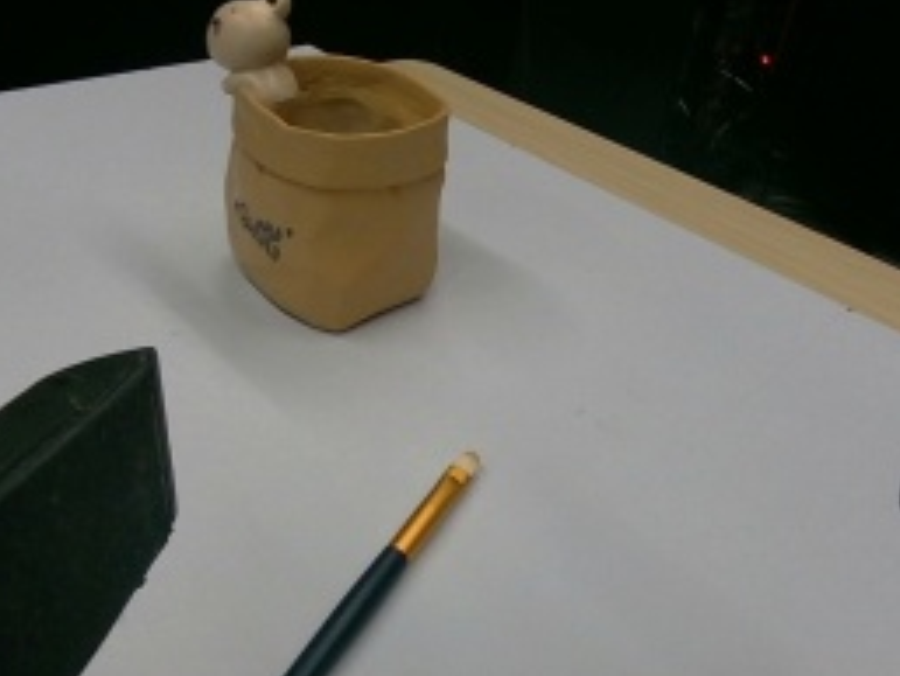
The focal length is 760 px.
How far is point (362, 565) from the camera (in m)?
0.198
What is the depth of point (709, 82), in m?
1.732
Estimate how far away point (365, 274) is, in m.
0.264
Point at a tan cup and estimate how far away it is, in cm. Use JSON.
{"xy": [334, 166], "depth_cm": 23.5}
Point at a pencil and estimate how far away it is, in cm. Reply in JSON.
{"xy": [372, 586], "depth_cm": 18.6}
